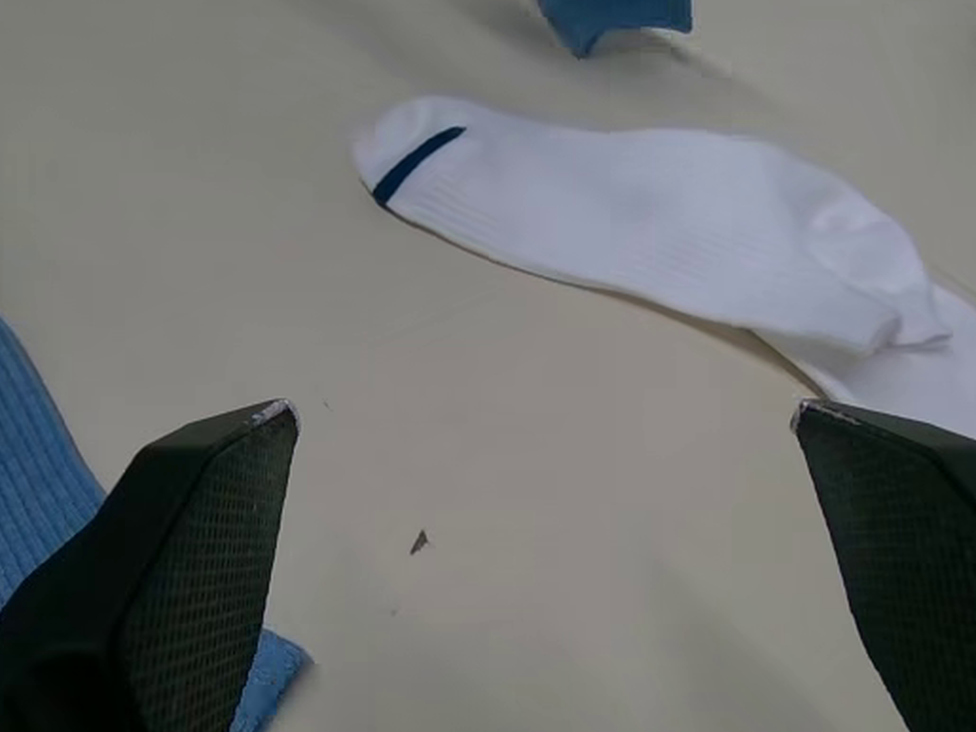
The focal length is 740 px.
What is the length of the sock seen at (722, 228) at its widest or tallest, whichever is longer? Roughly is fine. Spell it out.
Twenty-one centimetres

